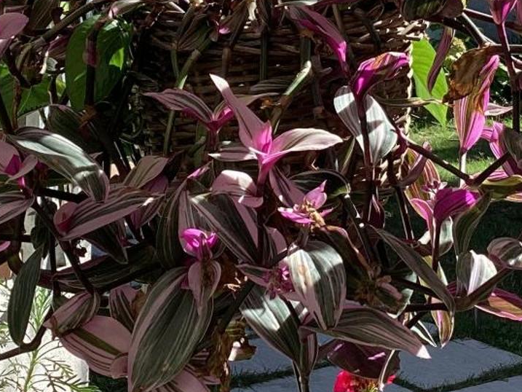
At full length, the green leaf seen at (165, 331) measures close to 0.10m.
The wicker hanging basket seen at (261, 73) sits 1.37m from the camera.
